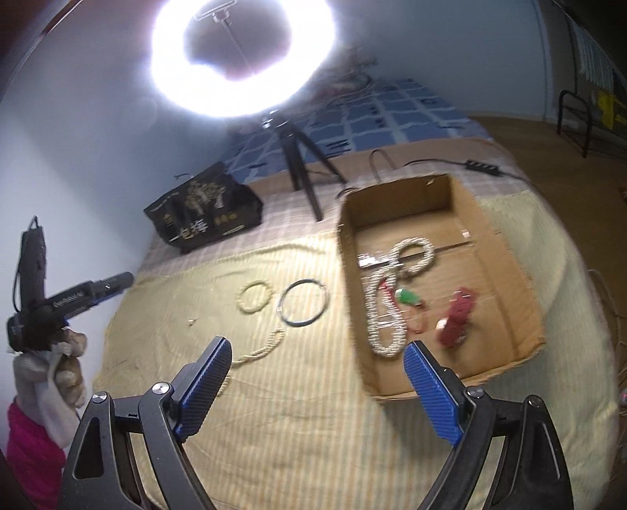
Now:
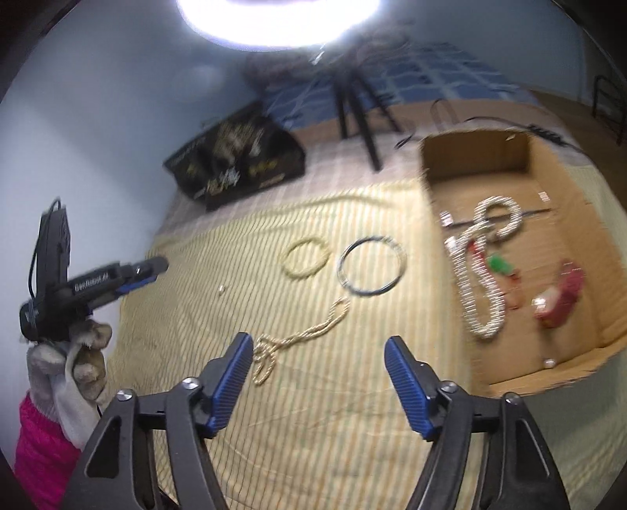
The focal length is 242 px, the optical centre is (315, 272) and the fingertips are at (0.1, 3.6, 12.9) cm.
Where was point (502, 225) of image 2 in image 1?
[416, 262]
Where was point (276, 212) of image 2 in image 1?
[235, 258]
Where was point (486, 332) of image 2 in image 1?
[389, 352]
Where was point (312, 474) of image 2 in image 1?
[258, 466]
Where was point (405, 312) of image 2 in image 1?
[325, 338]
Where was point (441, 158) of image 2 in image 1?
[366, 208]
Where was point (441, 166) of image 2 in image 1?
[367, 215]
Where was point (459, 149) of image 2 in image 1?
[382, 198]
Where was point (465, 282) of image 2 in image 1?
[374, 313]
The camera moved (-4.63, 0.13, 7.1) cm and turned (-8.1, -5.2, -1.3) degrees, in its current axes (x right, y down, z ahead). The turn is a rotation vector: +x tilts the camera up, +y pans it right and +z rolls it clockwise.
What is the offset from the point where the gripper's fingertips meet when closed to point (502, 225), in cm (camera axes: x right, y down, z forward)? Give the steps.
Same point in image 1: (416, 262)
Lens distortion: too large to triangulate
Depth by eye ≈ 19.3 cm
Right of the camera ≈ 19.6 cm
Down from the camera ≈ -4.9 cm
From the fingertips = (right, down, depth) − fingertips = (19.6, -4.9, 19.3) − (0.1, 3.6, 12.9) = (19.5, -8.5, 6.4) cm
Between the fingers? no
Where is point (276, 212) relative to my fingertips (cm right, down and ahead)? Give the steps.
Same point in image 1: (235, 258)
Lens distortion: too large to triangulate
Depth by eye ≈ 34.8 cm
Right of the camera ≈ -5.8 cm
Down from the camera ≈ -9.0 cm
From the fingertips = (right, down, depth) − fingertips = (-5.8, -9.0, 34.8) − (0.1, 3.6, 12.9) = (-5.9, -12.6, 21.9) cm
Between the fingers? no
